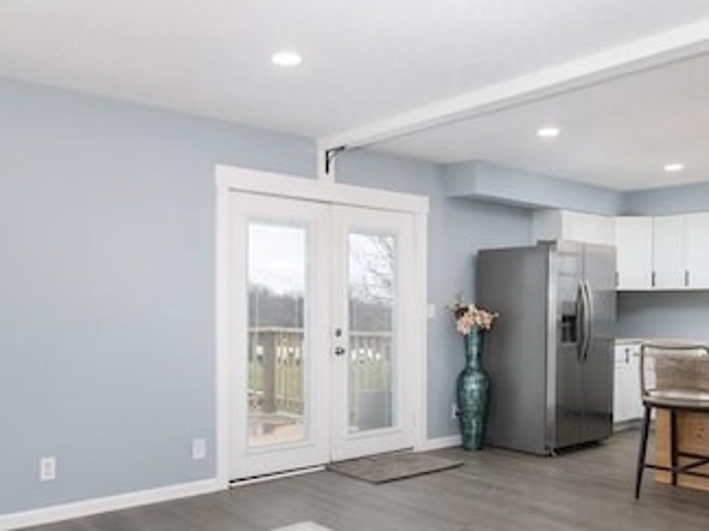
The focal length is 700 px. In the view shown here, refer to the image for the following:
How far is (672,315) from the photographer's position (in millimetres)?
7611

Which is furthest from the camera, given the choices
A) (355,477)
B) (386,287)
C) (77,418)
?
(386,287)

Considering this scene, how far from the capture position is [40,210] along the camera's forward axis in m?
4.03

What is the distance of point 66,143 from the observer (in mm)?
4170

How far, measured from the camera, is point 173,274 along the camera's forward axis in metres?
4.56

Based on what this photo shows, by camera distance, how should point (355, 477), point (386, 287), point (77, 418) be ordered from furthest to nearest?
point (386, 287)
point (355, 477)
point (77, 418)

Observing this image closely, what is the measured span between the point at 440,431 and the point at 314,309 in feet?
5.84

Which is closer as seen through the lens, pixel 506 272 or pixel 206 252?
pixel 206 252

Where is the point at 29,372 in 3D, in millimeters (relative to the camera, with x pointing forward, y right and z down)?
(3920, -1849, 615)

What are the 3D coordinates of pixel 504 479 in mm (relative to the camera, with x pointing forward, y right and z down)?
(4992, 1085, 1561)

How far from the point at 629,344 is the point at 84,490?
5.37m

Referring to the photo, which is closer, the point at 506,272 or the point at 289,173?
the point at 289,173

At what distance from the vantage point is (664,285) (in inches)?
290

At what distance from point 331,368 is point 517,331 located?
5.70 ft

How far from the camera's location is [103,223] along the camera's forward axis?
14.0ft

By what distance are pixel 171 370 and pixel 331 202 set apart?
182 centimetres

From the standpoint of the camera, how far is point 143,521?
3.93 metres

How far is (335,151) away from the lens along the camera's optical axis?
5.45 m

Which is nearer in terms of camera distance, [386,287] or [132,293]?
[132,293]

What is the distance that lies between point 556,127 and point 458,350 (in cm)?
219

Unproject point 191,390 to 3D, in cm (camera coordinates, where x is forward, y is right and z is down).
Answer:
(458, -108, 83)

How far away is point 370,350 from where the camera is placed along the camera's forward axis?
19.0 ft

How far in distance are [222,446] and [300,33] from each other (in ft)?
8.93
